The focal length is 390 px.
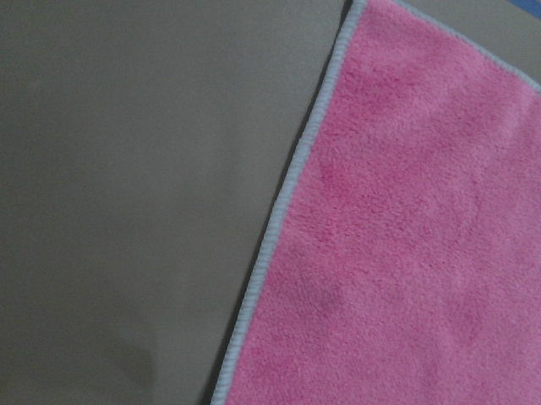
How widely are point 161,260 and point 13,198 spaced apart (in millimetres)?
61

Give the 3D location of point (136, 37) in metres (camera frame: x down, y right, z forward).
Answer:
(-0.070, -0.056, 0.163)

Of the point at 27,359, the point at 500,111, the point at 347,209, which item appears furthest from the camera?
the point at 500,111

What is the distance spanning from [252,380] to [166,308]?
0.168 feet

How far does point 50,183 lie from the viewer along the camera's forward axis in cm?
15.4

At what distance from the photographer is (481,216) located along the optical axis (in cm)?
21.4

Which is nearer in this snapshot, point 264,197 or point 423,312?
point 264,197

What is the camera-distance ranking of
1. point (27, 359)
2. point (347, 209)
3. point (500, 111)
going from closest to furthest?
point (27, 359)
point (347, 209)
point (500, 111)

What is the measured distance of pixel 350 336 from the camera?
191 millimetres

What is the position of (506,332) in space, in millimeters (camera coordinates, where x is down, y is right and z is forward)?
(72, 133, 220)

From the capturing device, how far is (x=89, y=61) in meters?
0.158

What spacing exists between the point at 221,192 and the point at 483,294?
0.154 metres

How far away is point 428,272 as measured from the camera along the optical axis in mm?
204

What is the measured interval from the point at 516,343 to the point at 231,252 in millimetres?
174

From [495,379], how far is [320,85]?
0.187 metres

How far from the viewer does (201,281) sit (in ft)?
0.565

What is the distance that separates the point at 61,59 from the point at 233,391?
15.7 cm

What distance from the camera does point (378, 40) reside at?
0.198 m

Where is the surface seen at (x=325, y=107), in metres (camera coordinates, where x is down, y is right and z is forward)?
(-0.046, 0.026, 0.186)

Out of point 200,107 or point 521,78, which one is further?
point 521,78

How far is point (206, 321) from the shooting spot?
6.82 inches

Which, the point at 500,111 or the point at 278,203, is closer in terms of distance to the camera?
the point at 278,203

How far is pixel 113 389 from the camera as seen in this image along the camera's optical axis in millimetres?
162
